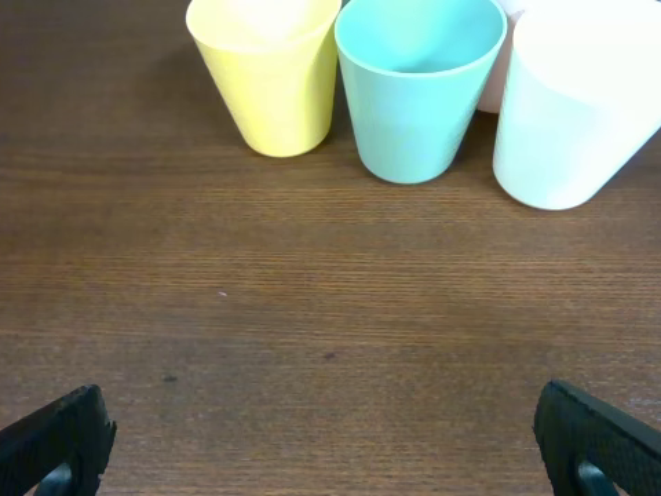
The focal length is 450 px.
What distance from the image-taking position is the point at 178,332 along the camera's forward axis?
22.4 centimetres

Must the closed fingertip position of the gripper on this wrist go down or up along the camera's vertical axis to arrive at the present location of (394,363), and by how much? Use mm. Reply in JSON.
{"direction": "down", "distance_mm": 19}

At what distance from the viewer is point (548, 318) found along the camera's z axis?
0.213 metres

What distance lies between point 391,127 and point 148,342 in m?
0.160

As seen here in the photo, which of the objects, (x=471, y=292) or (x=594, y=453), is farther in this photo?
(x=471, y=292)

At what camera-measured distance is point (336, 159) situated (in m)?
0.277

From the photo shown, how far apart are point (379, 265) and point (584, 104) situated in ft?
0.382

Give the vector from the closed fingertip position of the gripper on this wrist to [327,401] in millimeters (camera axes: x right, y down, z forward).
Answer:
(0, 35, 106)

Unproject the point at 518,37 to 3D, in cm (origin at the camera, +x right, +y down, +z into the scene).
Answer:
(8.1, -9.1, 19.2)

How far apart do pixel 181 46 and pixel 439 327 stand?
0.970 ft

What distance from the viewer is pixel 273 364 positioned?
0.697 feet

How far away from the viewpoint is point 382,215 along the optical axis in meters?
0.252

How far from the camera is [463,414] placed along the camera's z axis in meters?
0.194

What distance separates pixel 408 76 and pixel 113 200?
0.192 m

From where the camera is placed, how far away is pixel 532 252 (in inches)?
9.15

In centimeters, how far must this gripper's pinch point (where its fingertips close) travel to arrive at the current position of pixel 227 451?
12.1

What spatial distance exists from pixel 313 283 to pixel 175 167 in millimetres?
124

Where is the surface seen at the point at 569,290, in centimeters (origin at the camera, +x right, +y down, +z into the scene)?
(11.8, 2.1, 22.0)

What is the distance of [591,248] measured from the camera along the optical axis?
23.1 cm

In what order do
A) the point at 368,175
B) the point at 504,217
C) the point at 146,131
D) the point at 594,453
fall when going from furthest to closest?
the point at 146,131 > the point at 368,175 > the point at 504,217 > the point at 594,453

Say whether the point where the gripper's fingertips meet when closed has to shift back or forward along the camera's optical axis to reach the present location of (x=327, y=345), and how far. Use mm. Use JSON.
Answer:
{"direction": "forward", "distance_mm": 120}

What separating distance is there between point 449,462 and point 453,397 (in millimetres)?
27

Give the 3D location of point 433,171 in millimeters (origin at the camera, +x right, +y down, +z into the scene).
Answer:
(58, -43, 253)

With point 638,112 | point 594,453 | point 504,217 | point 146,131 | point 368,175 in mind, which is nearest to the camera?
point 594,453

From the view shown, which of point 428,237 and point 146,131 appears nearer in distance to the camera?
point 428,237

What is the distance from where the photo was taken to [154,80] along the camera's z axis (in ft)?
1.089
